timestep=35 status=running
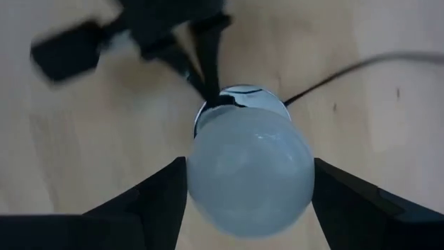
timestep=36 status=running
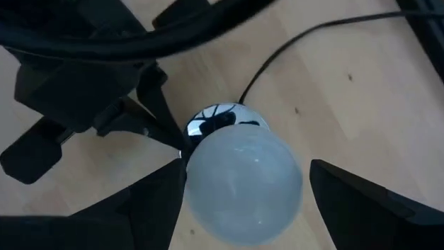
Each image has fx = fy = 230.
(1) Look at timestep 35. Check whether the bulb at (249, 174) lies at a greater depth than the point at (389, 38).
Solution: Nope.
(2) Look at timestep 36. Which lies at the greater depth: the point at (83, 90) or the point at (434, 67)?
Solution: The point at (434, 67).
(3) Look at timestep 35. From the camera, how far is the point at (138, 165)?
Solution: 24.0 cm.
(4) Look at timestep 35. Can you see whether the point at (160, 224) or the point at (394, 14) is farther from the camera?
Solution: The point at (394, 14).
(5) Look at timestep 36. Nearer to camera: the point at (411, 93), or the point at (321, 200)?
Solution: The point at (321, 200).
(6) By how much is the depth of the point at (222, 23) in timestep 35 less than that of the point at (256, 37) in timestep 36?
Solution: 9.7 cm.
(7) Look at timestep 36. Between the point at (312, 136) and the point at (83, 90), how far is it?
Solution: 22.8 cm.
